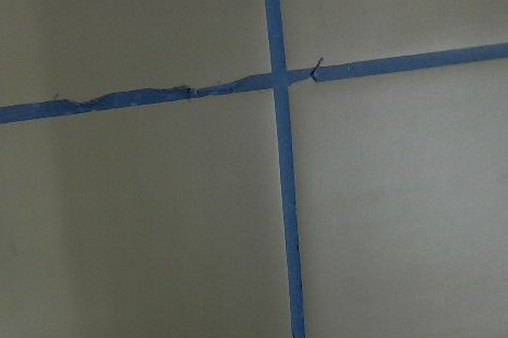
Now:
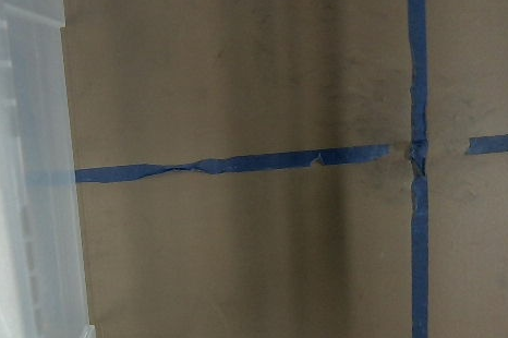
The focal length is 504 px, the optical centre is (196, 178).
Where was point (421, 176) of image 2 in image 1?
out of view
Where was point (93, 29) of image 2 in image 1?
out of view
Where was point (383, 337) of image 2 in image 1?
out of view
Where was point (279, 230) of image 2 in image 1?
out of view
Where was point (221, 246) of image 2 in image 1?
out of view
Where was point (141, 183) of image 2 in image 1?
out of view
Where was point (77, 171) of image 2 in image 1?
out of view
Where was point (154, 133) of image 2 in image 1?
out of view
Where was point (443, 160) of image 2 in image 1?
out of view
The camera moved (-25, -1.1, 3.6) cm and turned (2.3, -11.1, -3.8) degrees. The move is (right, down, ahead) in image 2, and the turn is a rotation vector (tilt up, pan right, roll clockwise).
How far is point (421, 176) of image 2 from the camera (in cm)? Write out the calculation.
In image 1: out of view, so can't triangulate
Depth by eye ≈ 30.5 cm
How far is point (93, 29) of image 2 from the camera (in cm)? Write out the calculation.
In image 1: out of view, so can't triangulate
Depth by eye ≈ 30.2 cm
